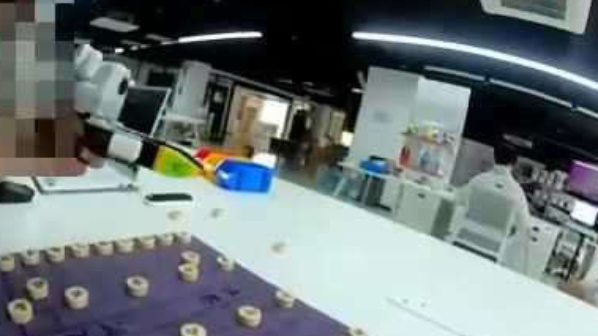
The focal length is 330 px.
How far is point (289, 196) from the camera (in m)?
1.117
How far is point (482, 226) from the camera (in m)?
2.304
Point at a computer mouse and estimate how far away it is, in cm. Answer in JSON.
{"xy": [5, 191], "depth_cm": 49.6}
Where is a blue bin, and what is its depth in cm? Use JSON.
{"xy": [237, 175], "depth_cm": 101.6}
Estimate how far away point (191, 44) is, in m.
5.147
